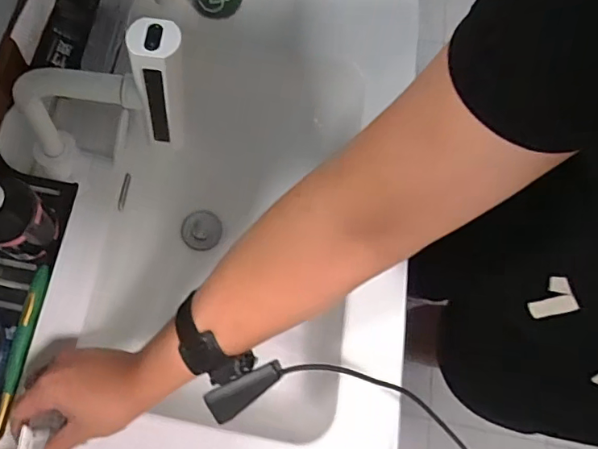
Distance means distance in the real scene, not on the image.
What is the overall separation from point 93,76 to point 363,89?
46.6 centimetres

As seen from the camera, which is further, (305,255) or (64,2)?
(64,2)

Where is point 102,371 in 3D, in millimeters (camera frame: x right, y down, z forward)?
(-182, 136, 429)

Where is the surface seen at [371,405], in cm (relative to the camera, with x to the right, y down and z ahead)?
(7.5, 19.8, 57.2)

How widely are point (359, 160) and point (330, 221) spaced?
48 millimetres

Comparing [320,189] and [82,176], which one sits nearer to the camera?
[320,189]

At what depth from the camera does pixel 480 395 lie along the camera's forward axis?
83.5 cm

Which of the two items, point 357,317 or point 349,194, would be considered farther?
point 357,317

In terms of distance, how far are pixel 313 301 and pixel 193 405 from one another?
0.861 ft

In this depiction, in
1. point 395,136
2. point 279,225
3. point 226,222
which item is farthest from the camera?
point 226,222

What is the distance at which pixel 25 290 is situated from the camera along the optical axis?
43.8cm

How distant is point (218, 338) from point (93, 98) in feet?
0.741

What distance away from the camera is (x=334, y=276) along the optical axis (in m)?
0.373

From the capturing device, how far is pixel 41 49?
1.585 ft

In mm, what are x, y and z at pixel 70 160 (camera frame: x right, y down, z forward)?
(-260, -73, 506)

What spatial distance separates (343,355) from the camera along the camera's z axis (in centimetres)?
59.7

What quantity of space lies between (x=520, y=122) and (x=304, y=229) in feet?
0.602

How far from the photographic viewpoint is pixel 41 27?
1.597 feet

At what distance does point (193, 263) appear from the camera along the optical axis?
749 millimetres

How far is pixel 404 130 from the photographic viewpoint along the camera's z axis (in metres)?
0.314

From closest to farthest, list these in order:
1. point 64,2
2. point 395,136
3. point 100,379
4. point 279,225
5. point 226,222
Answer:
point 395,136, point 279,225, point 100,379, point 64,2, point 226,222

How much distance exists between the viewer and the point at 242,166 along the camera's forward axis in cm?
74.2

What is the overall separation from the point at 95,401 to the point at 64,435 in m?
0.051
